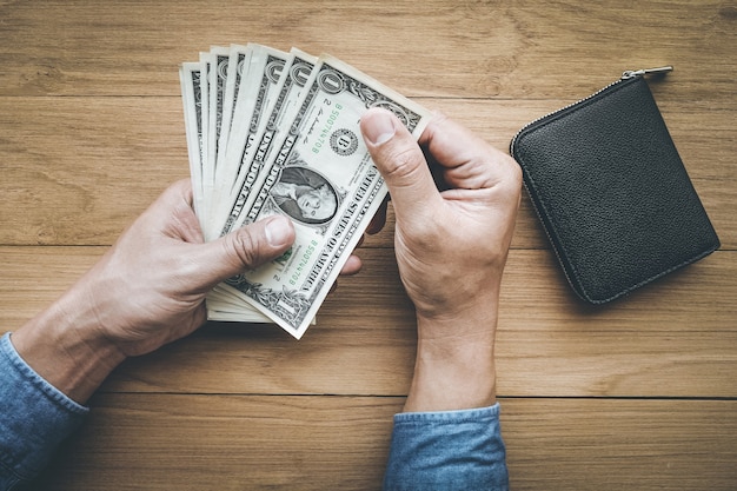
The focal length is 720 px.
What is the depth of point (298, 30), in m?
0.457
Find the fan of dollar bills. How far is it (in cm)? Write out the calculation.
Location: (284, 168)
Edge pixels: (279, 51), (291, 333)
Span in the image = sqrt((291 - 279)**2 + (333 - 51)**2) = 282 px
True span ~ 16.3 cm
Distance from the camera = focal length * true span / span in the image = 720 * 16.3 / 282 = 41.6 cm
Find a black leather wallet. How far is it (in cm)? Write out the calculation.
Location: (612, 192)
Edge pixels: (577, 103), (648, 282)
Span in the image = sqrt((648 - 577)**2 + (282 - 103)**2) = 193 px
True span ~ 12.0 cm
Distance from the camera = focal length * true span / span in the image = 720 * 12.0 / 193 = 44.8 cm
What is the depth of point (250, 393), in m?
0.455
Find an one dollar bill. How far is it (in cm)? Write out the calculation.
Location: (319, 190)
Edge pixels: (274, 319), (359, 72)
Span in the image = sqrt((359 - 274)**2 + (319 - 72)**2) = 261 px
True span ~ 15.2 cm
Distance from the camera = focal length * true span / span in the image = 720 * 15.2 / 261 = 41.9 cm
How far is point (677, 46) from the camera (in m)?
0.469
